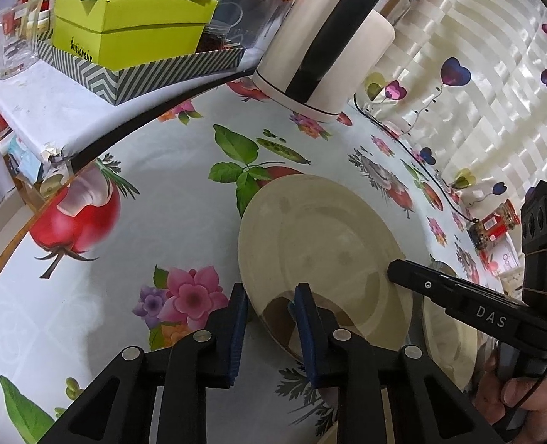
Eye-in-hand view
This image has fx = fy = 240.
Input: Which is more close to camera, the cream electric kettle located at (328,48) or the flowered tablecloth located at (116,280)?
Output: I'd say the flowered tablecloth.
Input: Which is more close to camera, the spot at pixel (121,226) or the spot at pixel (225,226)?
Output: I'd say the spot at pixel (121,226).
Input: Which is more close to camera, the spot at pixel (447,259) or the beige plate located at (320,241)?
Output: I'd say the beige plate located at (320,241).
